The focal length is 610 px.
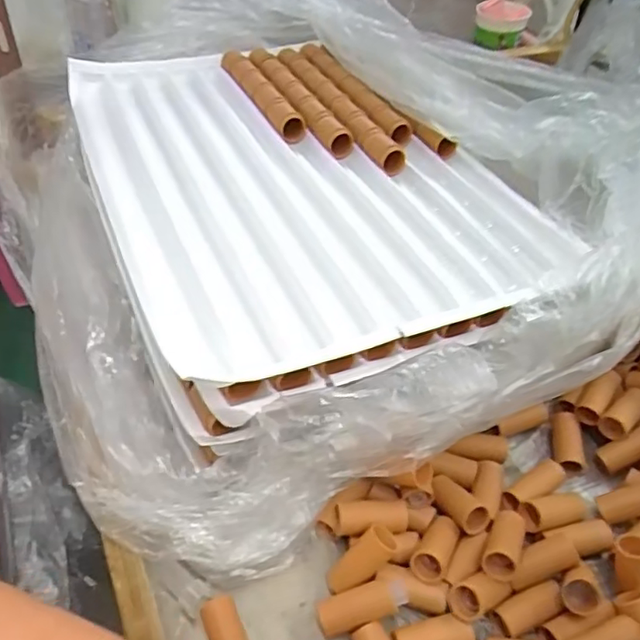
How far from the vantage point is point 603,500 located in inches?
16.91

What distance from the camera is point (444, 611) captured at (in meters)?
0.369

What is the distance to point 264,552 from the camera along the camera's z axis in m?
0.384

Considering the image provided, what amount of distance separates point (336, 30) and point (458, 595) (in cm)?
53.0

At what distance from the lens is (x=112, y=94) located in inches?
23.61

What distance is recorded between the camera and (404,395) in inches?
13.08

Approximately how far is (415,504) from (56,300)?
306mm

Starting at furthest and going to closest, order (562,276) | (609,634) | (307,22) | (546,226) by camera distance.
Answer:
(307,22) → (546,226) → (562,276) → (609,634)

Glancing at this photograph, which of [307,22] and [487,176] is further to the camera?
[307,22]

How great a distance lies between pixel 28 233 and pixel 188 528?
33.2 cm

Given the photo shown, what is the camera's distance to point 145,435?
14.96 inches

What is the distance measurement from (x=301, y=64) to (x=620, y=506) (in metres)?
0.494

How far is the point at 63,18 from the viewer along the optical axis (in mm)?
689

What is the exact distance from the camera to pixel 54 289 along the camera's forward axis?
0.475 metres

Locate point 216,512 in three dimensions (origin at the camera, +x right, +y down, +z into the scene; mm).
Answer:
(-62, 116, 365)

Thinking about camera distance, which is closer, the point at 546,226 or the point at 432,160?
the point at 546,226

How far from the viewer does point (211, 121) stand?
0.570m

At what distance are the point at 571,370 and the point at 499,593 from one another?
15.3 centimetres

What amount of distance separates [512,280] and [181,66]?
0.433 meters

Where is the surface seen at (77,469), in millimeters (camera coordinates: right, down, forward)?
(-153, 95, 382)

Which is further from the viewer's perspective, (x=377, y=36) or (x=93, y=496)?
(x=377, y=36)

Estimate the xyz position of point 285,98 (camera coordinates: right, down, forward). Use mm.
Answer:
(-32, -208, 567)

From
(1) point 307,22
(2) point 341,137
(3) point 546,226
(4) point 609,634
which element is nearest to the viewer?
(4) point 609,634
